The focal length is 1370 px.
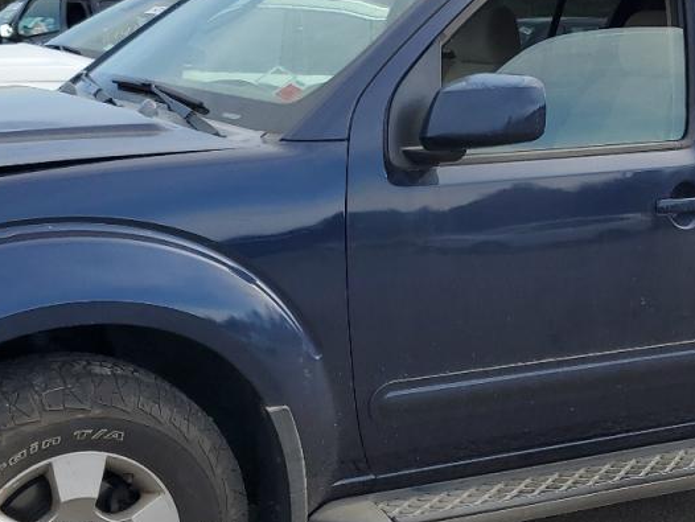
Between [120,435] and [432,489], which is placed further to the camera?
[432,489]

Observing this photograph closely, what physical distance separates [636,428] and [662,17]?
3.81ft

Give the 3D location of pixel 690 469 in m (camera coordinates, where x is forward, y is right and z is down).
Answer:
(3.76, 0.95, 0.58)

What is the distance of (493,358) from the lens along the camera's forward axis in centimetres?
350

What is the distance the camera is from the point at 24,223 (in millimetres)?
2947

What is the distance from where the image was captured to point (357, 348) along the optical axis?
10.9ft

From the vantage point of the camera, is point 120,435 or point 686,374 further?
point 686,374

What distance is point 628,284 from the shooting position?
3661mm

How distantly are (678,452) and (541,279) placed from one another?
736 millimetres

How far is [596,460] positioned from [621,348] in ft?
1.06

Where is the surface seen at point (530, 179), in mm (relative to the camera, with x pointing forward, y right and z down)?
(3502, 468, -208)

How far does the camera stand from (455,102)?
10.7ft

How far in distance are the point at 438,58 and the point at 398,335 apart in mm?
706

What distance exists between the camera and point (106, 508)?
10.1ft

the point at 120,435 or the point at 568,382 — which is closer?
the point at 120,435

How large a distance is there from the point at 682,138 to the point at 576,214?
0.45m

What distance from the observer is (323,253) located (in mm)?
3244

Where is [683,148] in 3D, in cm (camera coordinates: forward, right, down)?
(376, 92, -31)

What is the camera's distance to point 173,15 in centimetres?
452

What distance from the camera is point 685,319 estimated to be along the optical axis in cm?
377

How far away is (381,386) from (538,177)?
679 mm
